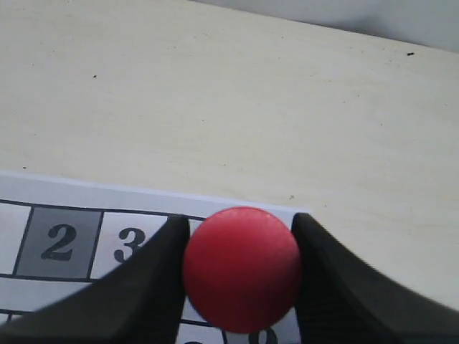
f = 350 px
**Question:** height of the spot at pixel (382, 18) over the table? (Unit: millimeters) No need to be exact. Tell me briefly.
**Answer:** Its height is 17mm.

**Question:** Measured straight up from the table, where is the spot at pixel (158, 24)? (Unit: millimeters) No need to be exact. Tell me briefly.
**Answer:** It's 0mm up.

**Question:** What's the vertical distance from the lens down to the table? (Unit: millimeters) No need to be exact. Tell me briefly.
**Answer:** It's 257mm up.

